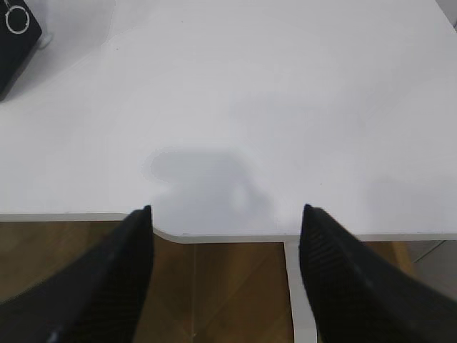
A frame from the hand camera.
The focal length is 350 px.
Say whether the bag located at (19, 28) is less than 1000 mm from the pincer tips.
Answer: yep
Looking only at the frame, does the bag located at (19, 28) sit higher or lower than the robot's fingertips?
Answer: higher
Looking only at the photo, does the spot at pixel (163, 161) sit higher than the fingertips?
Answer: yep
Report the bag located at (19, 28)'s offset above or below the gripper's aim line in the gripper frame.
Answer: up 41 mm
